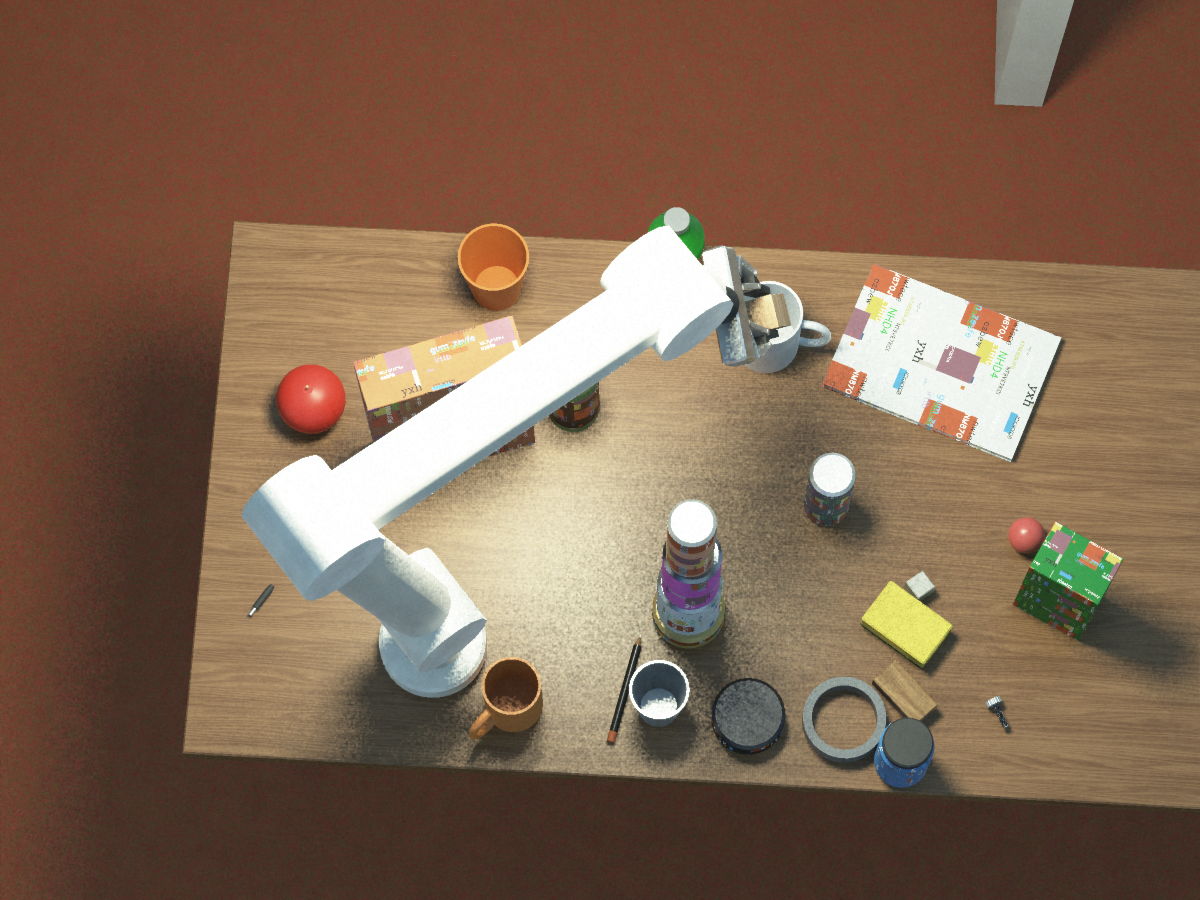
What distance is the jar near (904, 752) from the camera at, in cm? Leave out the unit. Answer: 379
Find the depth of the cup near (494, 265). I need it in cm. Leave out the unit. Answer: 408
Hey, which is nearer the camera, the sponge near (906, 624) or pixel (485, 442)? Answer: pixel (485, 442)
